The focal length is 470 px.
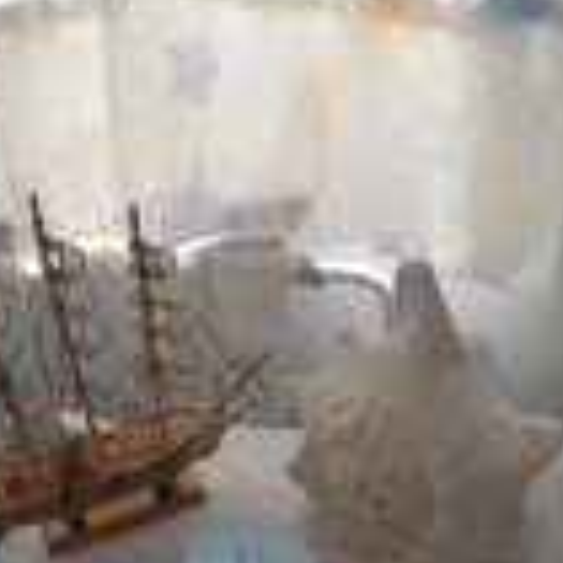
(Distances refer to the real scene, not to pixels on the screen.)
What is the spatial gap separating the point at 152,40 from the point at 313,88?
0.186m

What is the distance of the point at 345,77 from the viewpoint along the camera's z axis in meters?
0.429

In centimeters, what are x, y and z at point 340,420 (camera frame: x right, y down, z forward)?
(3.6, 8.1, 26.9)

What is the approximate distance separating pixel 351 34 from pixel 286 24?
0.116 metres

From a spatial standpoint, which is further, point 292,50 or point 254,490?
point 292,50

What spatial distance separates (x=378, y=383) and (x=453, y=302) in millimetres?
366

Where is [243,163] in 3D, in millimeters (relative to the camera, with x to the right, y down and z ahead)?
(-42, -141, 542)

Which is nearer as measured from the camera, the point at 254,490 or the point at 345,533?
the point at 345,533

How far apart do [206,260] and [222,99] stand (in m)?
0.186

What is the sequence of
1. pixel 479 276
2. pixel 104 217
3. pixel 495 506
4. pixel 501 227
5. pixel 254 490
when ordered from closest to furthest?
pixel 495 506
pixel 254 490
pixel 501 227
pixel 479 276
pixel 104 217

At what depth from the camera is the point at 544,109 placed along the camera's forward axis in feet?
1.195

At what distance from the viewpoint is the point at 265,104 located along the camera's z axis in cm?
51.8

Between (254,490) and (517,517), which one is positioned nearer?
(517,517)

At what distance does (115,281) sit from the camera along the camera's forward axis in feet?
1.731

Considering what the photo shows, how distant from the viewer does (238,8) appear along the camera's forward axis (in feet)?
1.541

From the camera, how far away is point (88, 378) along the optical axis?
0.791 ft

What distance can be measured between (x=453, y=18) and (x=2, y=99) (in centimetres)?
48.0

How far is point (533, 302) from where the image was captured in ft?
1.872

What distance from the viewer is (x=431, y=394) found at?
241mm

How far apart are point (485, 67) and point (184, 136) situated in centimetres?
31.3

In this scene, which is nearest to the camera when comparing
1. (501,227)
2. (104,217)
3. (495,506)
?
(495,506)

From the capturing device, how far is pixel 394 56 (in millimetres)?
405

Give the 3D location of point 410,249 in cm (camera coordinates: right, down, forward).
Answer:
(13.6, -3.9, 48.9)
